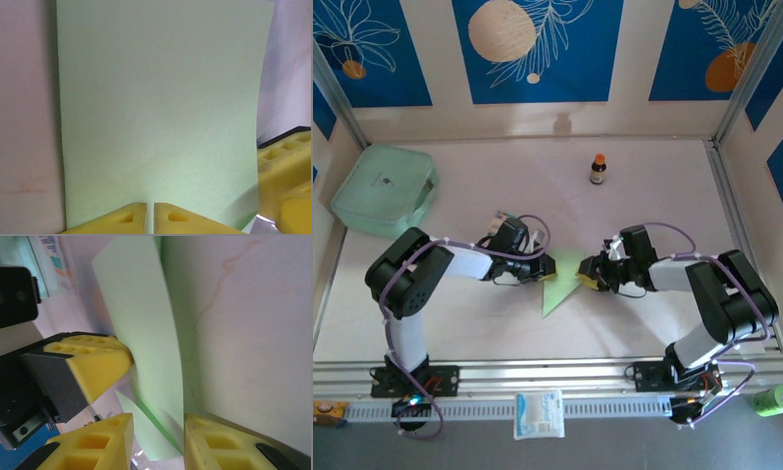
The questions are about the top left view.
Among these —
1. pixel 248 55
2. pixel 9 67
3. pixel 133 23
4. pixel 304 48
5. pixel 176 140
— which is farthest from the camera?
pixel 304 48

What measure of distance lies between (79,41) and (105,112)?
0.75 inches

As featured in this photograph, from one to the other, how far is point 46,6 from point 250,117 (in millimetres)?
100

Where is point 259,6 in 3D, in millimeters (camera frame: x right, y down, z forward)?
(45, -47, 124)

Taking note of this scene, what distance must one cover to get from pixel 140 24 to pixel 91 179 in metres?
0.043

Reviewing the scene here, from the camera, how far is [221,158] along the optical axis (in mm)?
120

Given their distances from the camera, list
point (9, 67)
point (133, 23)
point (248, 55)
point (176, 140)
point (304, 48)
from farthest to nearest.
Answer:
point (304, 48), point (248, 55), point (176, 140), point (133, 23), point (9, 67)

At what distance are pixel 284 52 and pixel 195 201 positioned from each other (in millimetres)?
140

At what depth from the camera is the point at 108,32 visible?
2.79 inches

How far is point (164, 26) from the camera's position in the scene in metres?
0.084

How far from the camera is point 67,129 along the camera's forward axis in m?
0.068

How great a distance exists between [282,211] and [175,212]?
5.5 cm

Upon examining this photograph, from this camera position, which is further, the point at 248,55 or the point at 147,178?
the point at 248,55

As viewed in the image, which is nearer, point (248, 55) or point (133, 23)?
point (133, 23)

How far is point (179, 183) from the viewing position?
4.08 inches

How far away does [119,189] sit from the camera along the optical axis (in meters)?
0.084

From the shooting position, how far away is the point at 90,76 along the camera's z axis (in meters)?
0.069

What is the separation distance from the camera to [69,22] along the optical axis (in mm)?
63

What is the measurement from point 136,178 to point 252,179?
0.072 m

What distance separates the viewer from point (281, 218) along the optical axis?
0.381 ft

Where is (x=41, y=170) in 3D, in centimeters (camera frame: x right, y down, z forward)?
(-2.6, 1.2, 6.6)

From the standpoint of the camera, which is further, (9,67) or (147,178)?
(147,178)

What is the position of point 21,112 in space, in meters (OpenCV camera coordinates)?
(-0.028, -0.001, 0.059)
